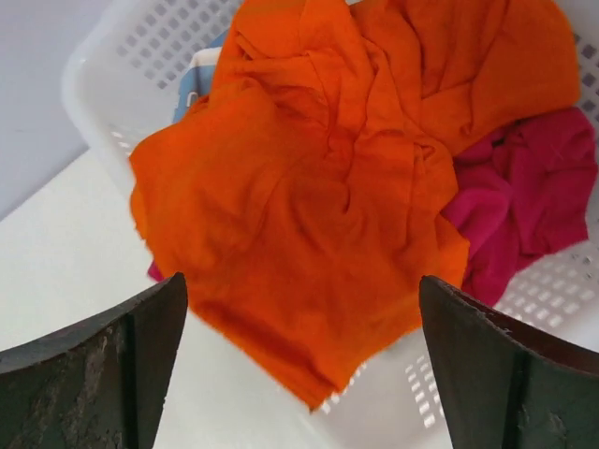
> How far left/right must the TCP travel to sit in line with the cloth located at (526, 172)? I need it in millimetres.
Right by 140 millimetres.
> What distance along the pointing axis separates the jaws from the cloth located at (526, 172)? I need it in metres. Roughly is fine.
0.11 metres.
